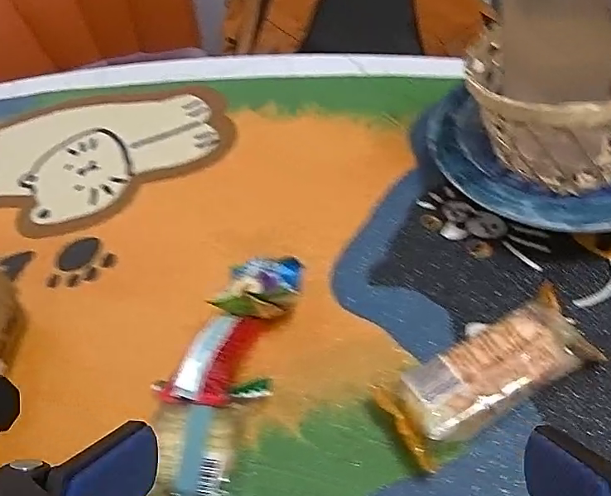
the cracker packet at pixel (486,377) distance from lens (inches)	10
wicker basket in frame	Yes.
